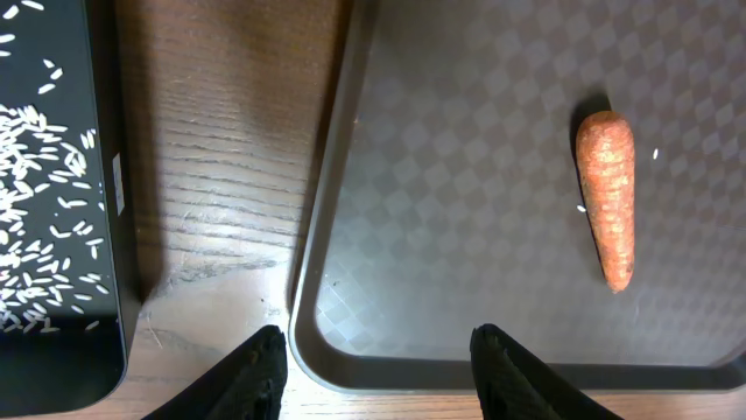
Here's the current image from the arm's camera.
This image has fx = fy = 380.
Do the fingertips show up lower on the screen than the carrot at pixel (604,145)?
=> Yes.
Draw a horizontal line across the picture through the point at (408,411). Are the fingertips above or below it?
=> The fingertips appear above the point at (408,411) in the picture.
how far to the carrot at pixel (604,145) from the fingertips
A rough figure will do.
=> That's about 16 centimetres.
